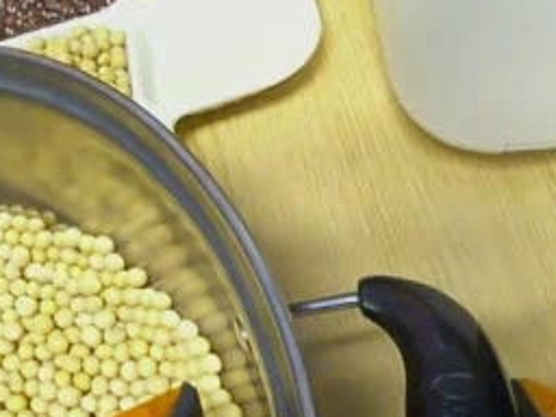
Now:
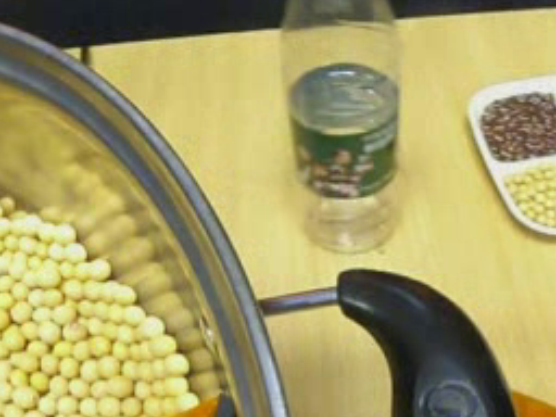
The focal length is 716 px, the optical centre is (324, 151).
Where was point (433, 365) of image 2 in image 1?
on the gripper
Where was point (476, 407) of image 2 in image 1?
on the gripper
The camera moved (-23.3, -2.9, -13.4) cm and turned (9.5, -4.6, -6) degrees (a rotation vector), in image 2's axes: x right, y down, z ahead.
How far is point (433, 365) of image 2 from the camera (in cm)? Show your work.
Match in image 1: it moves with the camera, so can't triangulate
Depth ≈ 11.8 cm
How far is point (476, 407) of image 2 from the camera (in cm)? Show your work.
Match in image 1: it moves with the camera, so can't triangulate
Depth ≈ 11.2 cm
